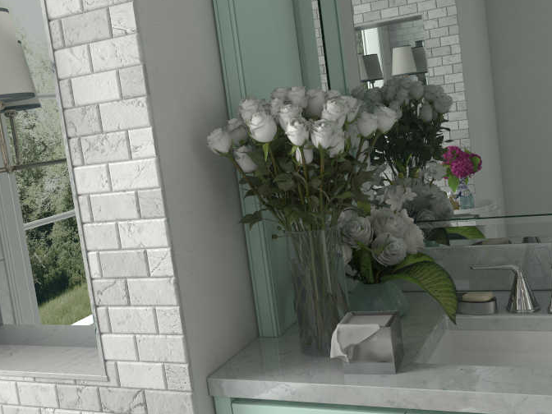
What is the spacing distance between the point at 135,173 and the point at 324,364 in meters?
0.62

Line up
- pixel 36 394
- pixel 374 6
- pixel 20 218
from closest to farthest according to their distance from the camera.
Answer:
1. pixel 36 394
2. pixel 20 218
3. pixel 374 6

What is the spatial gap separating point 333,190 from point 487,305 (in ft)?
1.86

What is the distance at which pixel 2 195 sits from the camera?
2000mm

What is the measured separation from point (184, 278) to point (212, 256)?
0.46ft

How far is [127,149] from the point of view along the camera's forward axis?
5.21 ft

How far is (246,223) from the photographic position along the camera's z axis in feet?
5.67

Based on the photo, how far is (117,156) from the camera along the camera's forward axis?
5.26ft

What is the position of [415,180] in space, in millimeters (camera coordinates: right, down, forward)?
(406, -78, 2162)

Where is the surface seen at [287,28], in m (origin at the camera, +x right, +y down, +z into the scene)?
(0.03, -0.53, 2.14)

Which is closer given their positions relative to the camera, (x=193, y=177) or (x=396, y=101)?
(x=193, y=177)

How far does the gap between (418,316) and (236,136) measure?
0.70 meters

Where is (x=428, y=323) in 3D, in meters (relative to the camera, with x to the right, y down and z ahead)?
(0.39, 0.30, 1.90)

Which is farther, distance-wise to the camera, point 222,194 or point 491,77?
point 491,77

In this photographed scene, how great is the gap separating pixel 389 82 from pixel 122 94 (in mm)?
883

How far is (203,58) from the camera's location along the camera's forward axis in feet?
5.86

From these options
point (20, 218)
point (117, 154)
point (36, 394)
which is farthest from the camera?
point (20, 218)

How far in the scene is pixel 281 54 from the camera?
209 centimetres

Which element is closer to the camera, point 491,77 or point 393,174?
point 491,77

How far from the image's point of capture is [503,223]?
207 centimetres

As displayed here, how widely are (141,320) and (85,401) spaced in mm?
291

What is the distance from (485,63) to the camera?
2030 millimetres

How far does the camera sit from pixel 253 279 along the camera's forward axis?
1932 millimetres
